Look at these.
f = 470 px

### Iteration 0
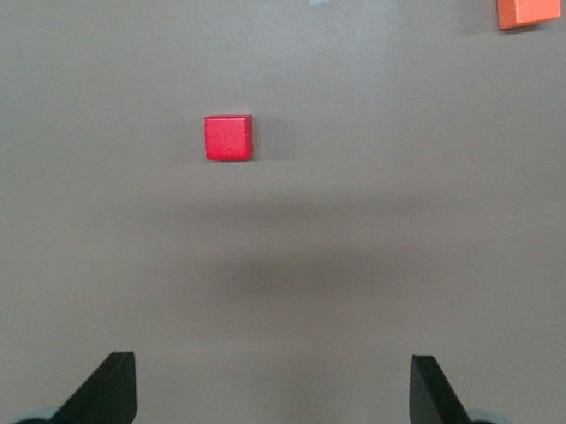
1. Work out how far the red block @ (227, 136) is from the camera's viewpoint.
Maybe 0.532m.

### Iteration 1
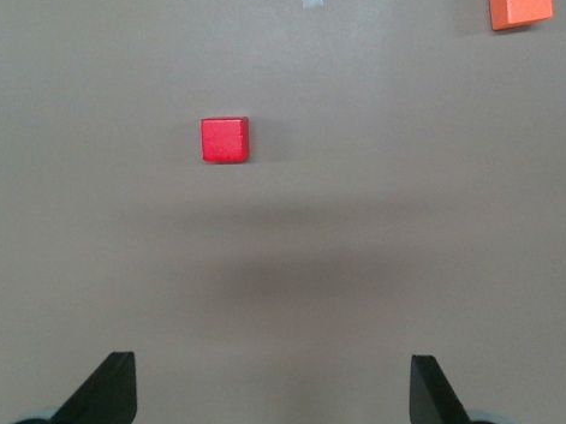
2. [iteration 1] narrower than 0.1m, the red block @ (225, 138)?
yes
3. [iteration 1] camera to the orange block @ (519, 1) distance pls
Around 0.508m.
